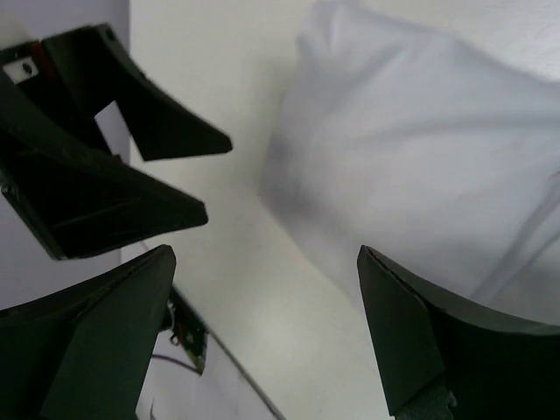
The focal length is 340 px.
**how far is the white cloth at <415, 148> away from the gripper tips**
16.6 centimeters.

